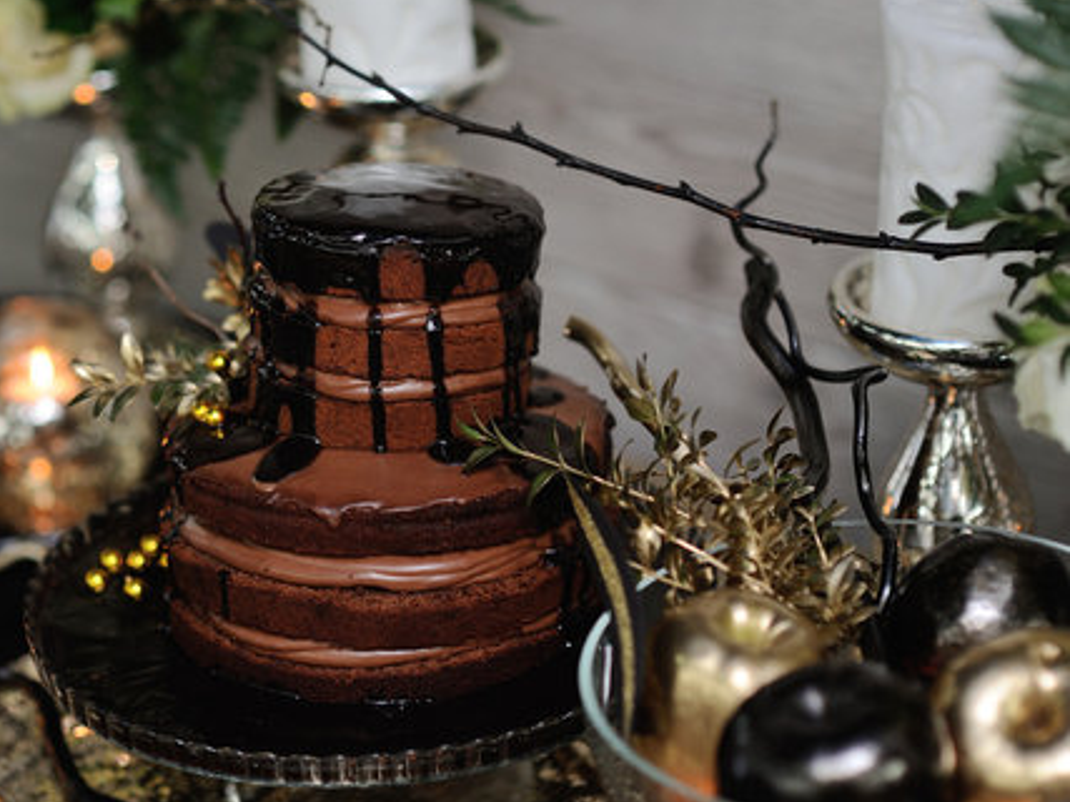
Query: how far is it the chocolate cake @ 379,449 to the greenery sprig @ 707,502
[mm] Number only.
Result: 144
Query: In this image, is the chocolate cake @ 379,449 narrower than 290 millimeters?
Result: yes
Query: Which is farther away in this picture, the black ornament ball @ 838,748 or the chocolate cake @ 379,449?
Result: chocolate cake
Query: what length is the gold ornament ball @ 715,672
[mm] Number only.
Result: 74
Query: Judging from the image, how far is the black ornament ball @ 838,748 from the gold ornament ball @ 715,672, in mm? Number only.
Result: 69
